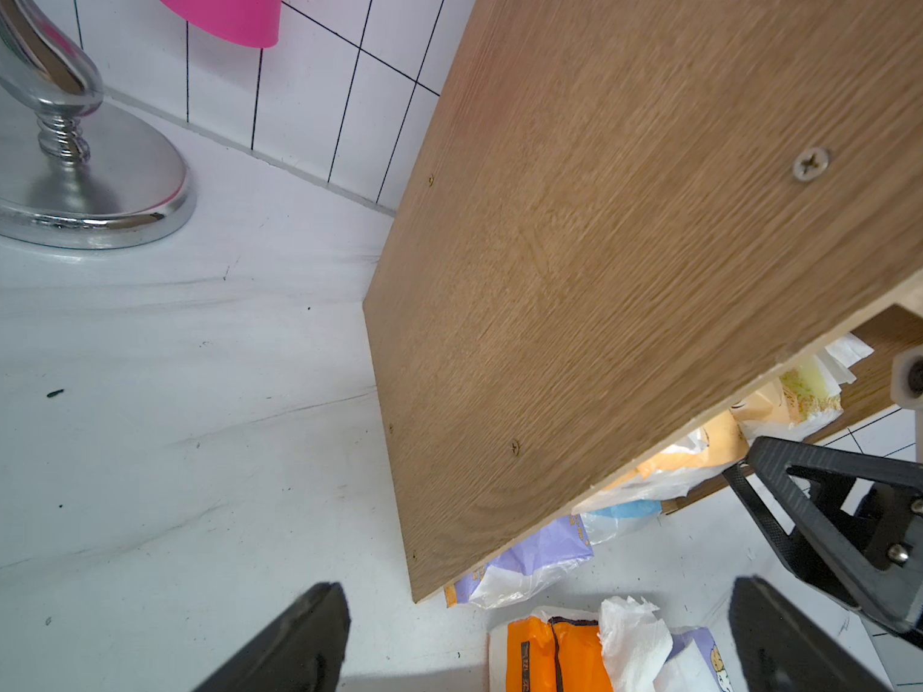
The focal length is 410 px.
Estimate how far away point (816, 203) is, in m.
0.102
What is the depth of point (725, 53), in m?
0.127
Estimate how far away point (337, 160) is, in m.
0.474
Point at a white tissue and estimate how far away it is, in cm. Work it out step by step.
Location: (635, 637)
Edges: (604, 661), (665, 661)
Size in the image = 665 - 604 = 61 px
Physical size ≈ 4.0 cm
Distance = focal length × physical size / size in the image = 410 × 4.0 / 61 = 26.9 cm
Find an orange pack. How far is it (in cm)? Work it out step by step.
Location: (558, 685)
Edges: (504, 686), (603, 665)
Size in the image = √((603 - 504)² + (686 - 665)²) = 101 px
Physical size ≈ 6.7 cm
Distance = focal length × physical size / size in the image = 410 × 6.7 / 101 = 27.2 cm
